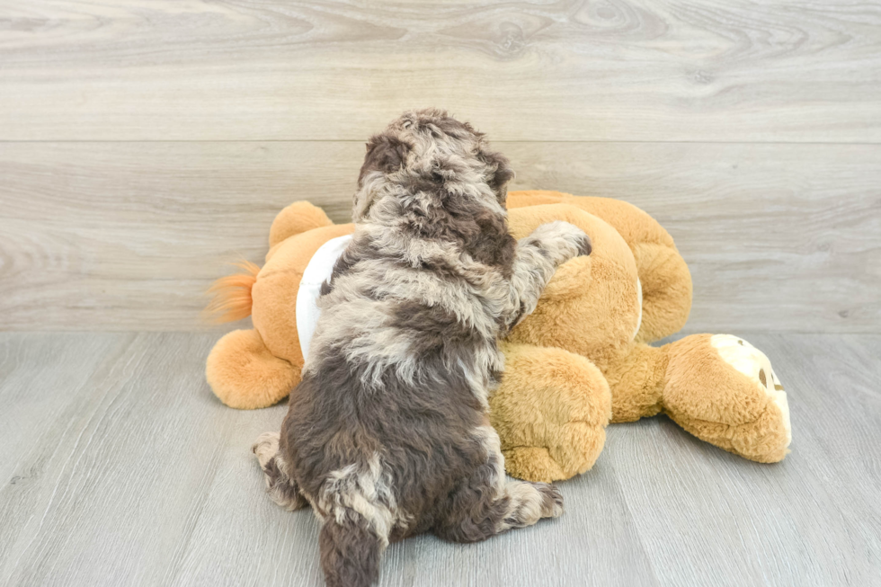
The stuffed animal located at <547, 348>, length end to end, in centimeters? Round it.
~49 centimeters
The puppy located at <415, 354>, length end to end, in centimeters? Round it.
~35 centimeters
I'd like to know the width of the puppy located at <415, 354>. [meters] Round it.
~0.14 meters
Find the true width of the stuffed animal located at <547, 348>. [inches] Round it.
~10 inches
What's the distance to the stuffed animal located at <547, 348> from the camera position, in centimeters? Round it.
~70 centimeters
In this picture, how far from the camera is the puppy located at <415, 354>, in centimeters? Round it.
~61 centimeters
